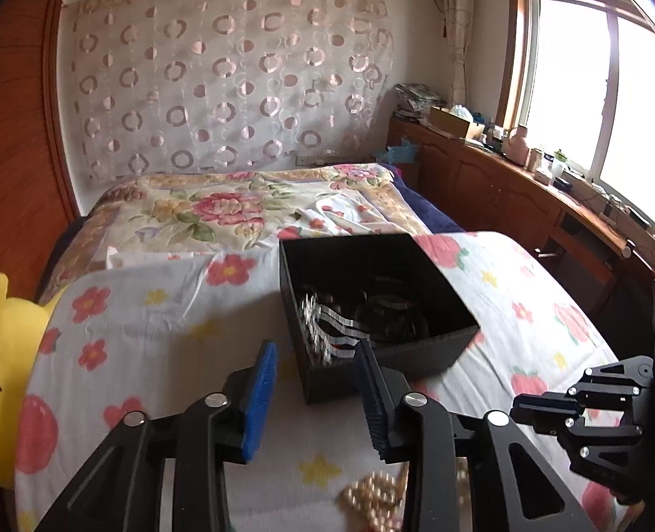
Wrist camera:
**The wooden cabinet at [522, 196] or the black open box at [426, 355]: which one is nearer the camera?**
the black open box

**Between the floral quilt at [226, 209] and pixel [427, 488], which is at greater depth?**
the floral quilt at [226, 209]

**Pixel [78, 273] further away than pixel [309, 166]? Reply YES or NO.**
NO

**Going by depth from the camera, is pixel [286, 345] the nearer one relative to pixel [415, 370]? Reply YES or NO.**
NO

**From the camera, how far is pixel [453, 200]? Report lengths in cm.**
approx. 159.7 centimetres

**Say the depth of pixel [425, 320]. Report lengths in cm.**
approx. 23.3 centimetres

**Give the 3D distance separating the floral quilt at [226, 209] and the wooden cabinet at [522, 196]. Report lengths in cm.**
approx. 136.3 centimetres

